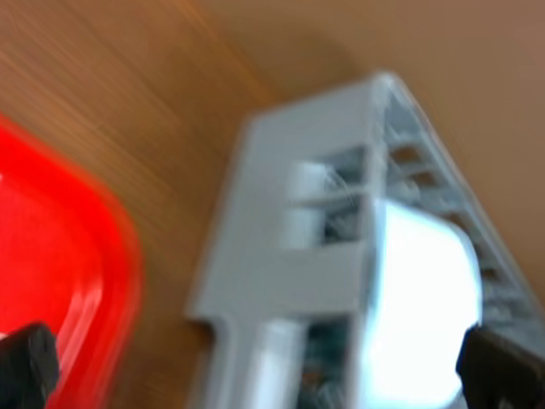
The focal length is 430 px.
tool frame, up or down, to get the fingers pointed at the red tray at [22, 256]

down

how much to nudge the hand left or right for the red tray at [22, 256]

3.8in left

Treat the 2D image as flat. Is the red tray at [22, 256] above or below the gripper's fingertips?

above

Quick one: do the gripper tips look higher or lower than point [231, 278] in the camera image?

lower

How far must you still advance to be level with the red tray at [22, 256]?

3.0in

